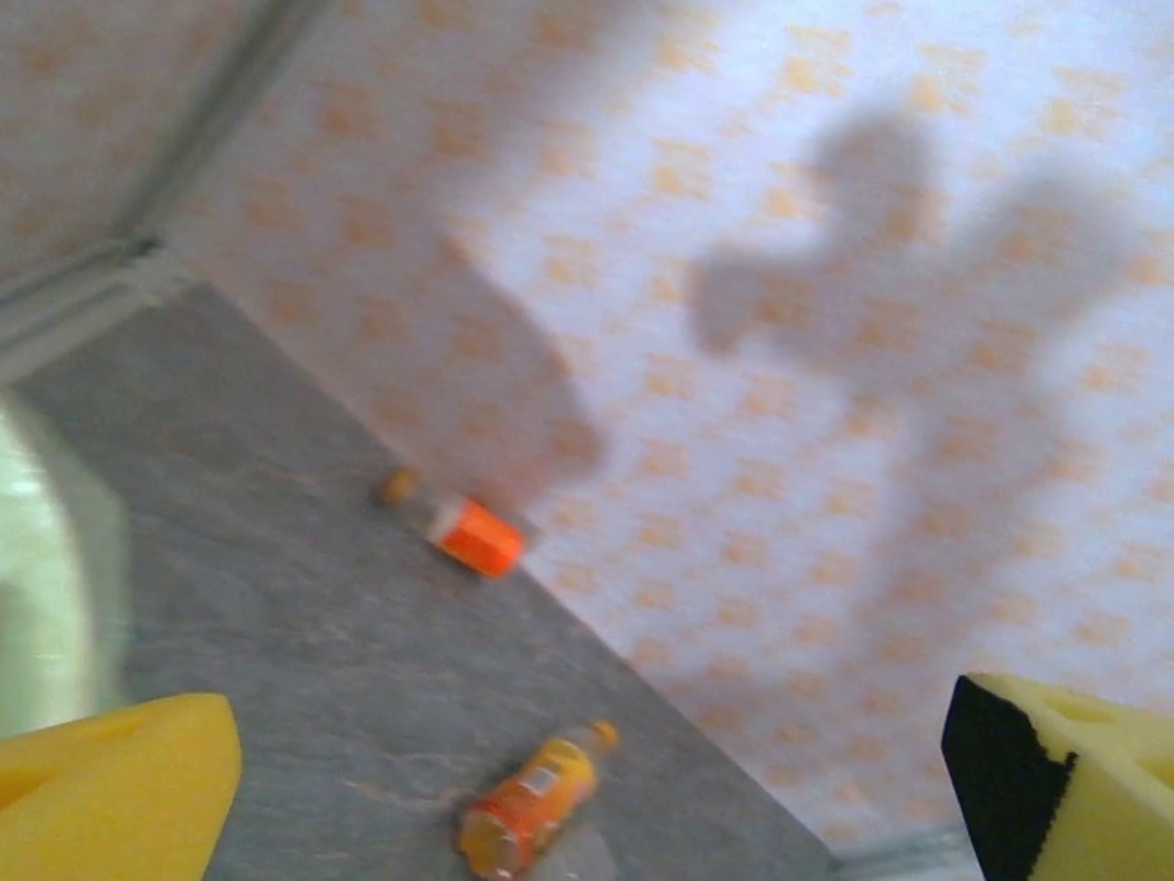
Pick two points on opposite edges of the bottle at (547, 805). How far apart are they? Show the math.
Real span ≈ 5.8 cm
Edges: (517, 774), (565, 823)
Span in pixels = √((565 − 517)² + (823 − 774)²) = 69 px
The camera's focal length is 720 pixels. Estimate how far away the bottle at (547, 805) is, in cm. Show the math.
Depth = focal length × real span / span in pixels = 720 × 5.8 / 69 = 60.5 cm
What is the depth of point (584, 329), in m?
0.670
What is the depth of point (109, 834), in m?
0.072
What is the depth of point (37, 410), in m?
0.512
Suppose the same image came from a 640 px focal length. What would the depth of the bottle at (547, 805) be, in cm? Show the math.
Depth = focal length × real span / span in pixels = 640 × 5.8 / 69 = 53.8 cm
